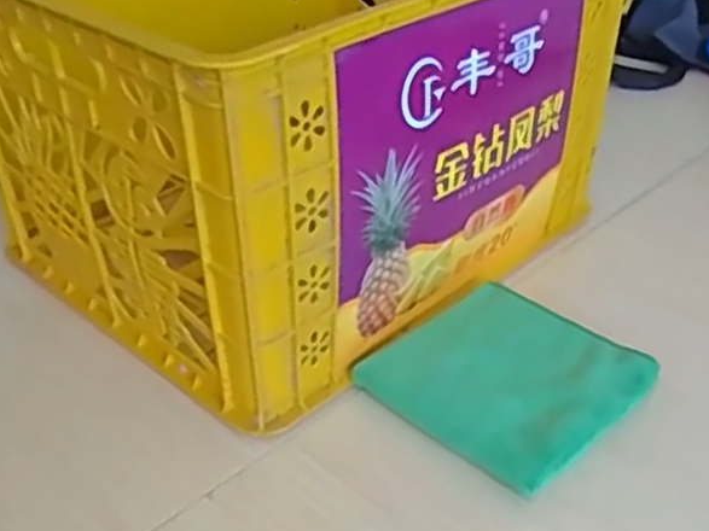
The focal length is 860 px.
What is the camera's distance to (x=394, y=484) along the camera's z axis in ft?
1.863

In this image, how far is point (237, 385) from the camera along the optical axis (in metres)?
0.628

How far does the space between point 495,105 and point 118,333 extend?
36.4 centimetres

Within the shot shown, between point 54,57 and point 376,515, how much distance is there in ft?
1.251

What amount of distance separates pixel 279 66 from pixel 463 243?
0.284 m

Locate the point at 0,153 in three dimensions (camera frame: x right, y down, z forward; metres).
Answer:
(-0.316, -0.100, 0.777)

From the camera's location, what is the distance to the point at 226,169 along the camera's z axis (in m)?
0.514

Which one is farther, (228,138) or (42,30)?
(42,30)

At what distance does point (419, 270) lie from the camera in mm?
697

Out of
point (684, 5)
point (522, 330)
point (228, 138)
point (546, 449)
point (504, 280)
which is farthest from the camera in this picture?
point (684, 5)

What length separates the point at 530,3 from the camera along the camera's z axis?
66.8 cm

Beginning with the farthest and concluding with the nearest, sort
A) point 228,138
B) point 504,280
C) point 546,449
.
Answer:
point 504,280 > point 546,449 > point 228,138

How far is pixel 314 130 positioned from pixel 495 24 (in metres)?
0.189

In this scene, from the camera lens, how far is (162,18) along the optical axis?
944mm

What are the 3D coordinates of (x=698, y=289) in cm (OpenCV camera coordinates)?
(31.5, 2.2, 78.6)

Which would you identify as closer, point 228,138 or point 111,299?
point 228,138

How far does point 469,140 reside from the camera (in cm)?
66.5

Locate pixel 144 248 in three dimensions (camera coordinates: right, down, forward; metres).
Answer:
(-0.153, -0.013, 0.632)

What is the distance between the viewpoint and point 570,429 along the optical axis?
1.966 feet

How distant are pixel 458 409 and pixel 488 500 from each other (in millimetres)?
70

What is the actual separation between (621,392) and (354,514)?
22.1 centimetres

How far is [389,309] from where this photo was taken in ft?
2.270

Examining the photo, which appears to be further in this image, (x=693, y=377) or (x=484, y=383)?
(x=693, y=377)
